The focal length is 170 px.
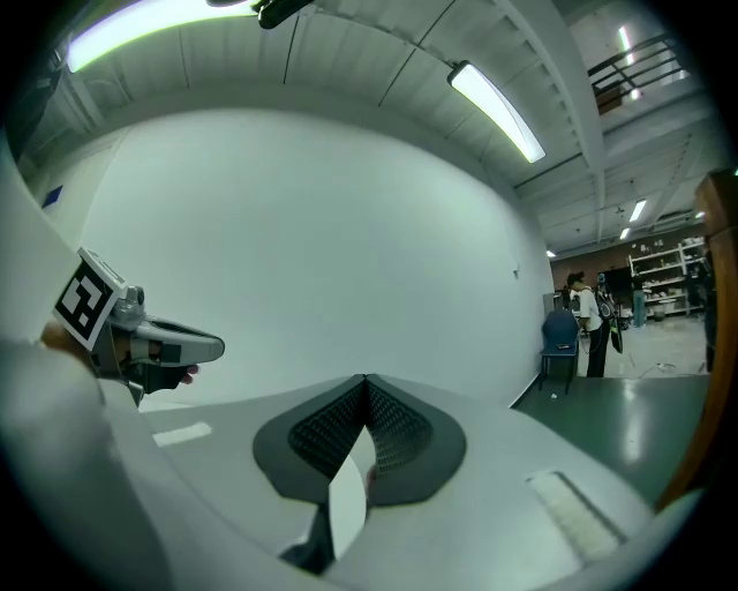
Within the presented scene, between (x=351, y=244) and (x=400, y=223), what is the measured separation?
29.3 centimetres

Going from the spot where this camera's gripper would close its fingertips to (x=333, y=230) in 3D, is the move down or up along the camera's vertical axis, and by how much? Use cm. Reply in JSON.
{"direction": "up", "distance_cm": 30.5}

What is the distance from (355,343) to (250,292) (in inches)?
16.27

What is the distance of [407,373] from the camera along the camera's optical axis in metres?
0.716

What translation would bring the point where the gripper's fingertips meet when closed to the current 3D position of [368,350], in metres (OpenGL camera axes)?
(0.005, -0.169, -0.554)

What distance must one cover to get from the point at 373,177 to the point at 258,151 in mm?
559

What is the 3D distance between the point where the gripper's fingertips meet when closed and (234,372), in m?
0.595

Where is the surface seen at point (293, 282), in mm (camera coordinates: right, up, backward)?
(-265, 38, -584)

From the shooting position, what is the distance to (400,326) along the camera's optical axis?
73.3 cm

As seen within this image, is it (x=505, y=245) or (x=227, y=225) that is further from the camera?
(x=505, y=245)

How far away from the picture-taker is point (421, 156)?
979 millimetres

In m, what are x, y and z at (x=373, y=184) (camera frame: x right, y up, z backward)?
(0.020, 0.539, -0.784)

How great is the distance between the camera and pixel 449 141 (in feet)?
3.890

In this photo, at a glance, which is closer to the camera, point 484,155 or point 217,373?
point 217,373

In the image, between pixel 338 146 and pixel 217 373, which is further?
pixel 338 146

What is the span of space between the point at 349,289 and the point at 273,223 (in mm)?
383

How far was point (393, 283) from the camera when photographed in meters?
0.748

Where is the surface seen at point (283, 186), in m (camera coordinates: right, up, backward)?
(-0.352, 0.437, -0.609)

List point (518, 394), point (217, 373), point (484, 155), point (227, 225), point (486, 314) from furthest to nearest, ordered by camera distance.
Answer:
1. point (484, 155)
2. point (518, 394)
3. point (486, 314)
4. point (227, 225)
5. point (217, 373)

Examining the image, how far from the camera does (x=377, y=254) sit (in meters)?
0.736

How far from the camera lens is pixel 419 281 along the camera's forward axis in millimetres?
806

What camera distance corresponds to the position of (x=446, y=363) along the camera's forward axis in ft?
2.673

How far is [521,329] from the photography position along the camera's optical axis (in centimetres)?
121.0

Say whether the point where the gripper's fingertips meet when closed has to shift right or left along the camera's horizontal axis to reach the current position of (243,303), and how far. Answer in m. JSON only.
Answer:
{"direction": "left", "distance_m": 0.407}

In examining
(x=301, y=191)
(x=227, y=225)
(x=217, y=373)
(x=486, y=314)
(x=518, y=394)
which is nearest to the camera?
(x=217, y=373)

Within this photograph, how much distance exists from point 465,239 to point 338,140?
0.942 metres

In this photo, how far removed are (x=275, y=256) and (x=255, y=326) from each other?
24.7 centimetres
